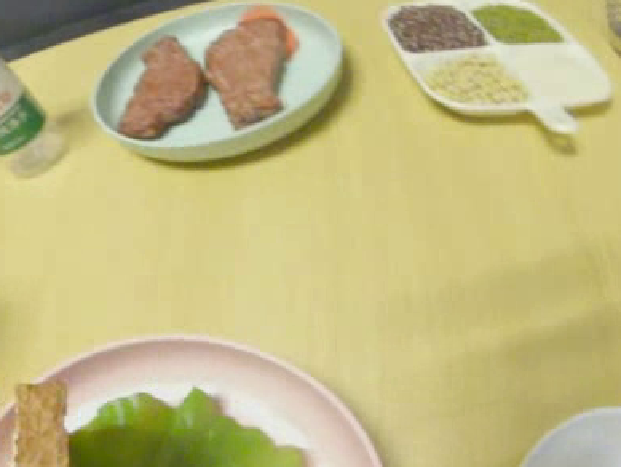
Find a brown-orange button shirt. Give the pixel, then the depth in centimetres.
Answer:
I can't tell, because I don't see any brown-orange button shirt.
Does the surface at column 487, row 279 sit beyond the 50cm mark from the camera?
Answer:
no
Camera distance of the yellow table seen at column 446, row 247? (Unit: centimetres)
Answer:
29.1cm or so.
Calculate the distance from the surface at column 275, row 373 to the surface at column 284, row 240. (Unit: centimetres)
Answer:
Just about 10.2cm.
